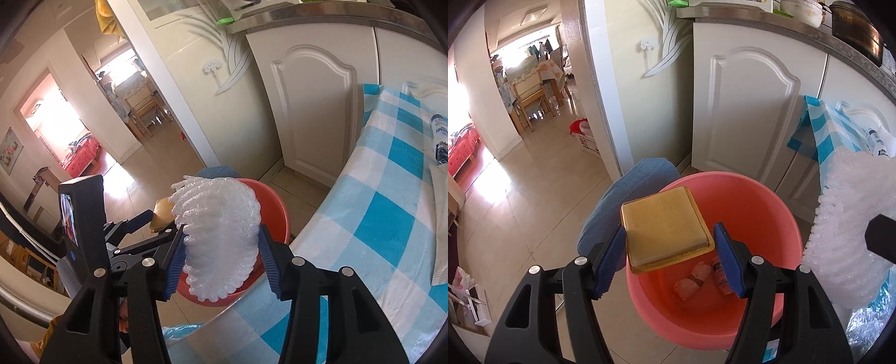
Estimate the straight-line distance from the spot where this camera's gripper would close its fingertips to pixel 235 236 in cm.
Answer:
1.5

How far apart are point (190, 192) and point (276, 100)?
0.571 m

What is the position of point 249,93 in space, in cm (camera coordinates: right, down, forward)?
(9.5, -37.0, 62.1)

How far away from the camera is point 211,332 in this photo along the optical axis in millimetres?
106

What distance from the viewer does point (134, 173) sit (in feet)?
5.831

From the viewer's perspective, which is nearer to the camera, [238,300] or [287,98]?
[238,300]

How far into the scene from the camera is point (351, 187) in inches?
5.42

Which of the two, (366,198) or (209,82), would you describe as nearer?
(366,198)

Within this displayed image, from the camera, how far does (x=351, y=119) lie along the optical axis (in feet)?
1.186

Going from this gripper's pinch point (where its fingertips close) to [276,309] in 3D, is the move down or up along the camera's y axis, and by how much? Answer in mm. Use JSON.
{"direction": "down", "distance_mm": 58}

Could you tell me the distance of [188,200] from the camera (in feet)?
0.400

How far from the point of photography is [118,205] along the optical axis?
59.35 inches

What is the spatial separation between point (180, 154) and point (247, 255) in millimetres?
1557

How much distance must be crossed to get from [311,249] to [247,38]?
59.8 cm

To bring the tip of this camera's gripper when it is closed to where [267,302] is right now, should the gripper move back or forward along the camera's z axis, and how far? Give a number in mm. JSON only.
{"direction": "back", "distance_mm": 19}

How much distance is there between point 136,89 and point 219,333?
7.850 feet

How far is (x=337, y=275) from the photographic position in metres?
0.063

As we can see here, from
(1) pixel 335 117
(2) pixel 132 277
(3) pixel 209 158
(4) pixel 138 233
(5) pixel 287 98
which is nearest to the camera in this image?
(2) pixel 132 277

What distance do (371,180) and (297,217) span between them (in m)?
0.659

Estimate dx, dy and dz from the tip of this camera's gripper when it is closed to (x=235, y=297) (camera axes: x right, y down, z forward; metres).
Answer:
(0.012, 0.106, 0.059)

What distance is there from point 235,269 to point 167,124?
8.381 feet

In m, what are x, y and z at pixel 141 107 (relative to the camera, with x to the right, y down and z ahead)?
(-1.131, -1.058, 1.962)

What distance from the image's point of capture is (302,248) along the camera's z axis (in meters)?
0.127

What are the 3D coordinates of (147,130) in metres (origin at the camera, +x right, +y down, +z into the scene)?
(-1.127, -0.795, 2.221)

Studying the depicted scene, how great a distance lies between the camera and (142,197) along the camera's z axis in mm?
1401

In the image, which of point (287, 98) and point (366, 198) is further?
point (287, 98)

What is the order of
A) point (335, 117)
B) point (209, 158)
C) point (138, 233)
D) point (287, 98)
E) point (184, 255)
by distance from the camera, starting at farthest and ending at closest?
point (138, 233) → point (209, 158) → point (287, 98) → point (335, 117) → point (184, 255)
